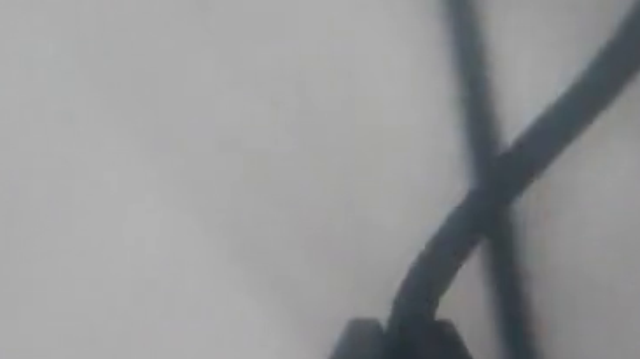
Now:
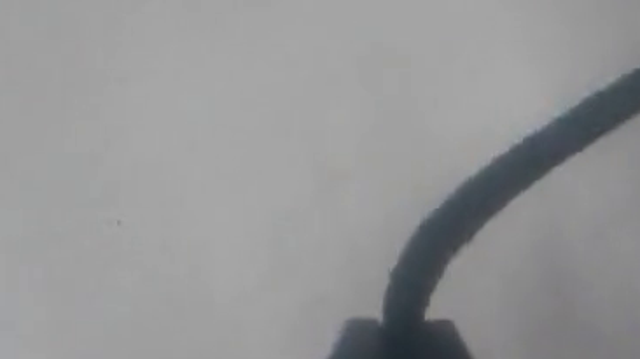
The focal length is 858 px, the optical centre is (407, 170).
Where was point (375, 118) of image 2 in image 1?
[145, 343]
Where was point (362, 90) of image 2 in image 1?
[125, 319]
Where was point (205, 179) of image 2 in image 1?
out of view
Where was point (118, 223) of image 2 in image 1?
out of view
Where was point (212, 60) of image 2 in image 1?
out of view
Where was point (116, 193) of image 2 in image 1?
out of view
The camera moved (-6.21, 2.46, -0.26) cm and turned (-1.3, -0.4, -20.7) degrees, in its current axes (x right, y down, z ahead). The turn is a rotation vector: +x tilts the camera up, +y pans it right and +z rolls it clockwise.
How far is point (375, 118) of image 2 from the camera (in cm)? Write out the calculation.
Match in image 1: (145, 343)
Lens distortion: small
With the camera's turn undone = (145, 343) rotated by (1.3, 0.4, 20.7) degrees = (112, 221)
Parallax in x = 112 - 375 = -263 px
Pixels from centre = 112 - 407 = -295 px
Depth = (focal length · move right - pixels from centre · move ahead) / parallax = (858 · (-6.21) - (-295) · (-0.26)) / (-263) = (-5328.18 - 76.7) / (-263) = -5404.88 / (-263) = 20.6 cm
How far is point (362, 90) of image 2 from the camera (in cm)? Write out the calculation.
Match in image 1: (125, 319)
Lens distortion: small
With the camera's turn undone = (125, 319) rotated by (1.3, 0.4, 20.7) degrees = (101, 192)
Parallax in x = 101 - 362 = -261 px
Pixels from centre = 101 - 407 = -306 px
Depth = (focal length · move right - pixels from centre · move ahead) / parallax = (858 · (-6.21) - (-306) · (-0.26)) / (-261) = (-5328.18 - 79.56) / (-261) = -5407.74 / (-261) = 20.7 cm
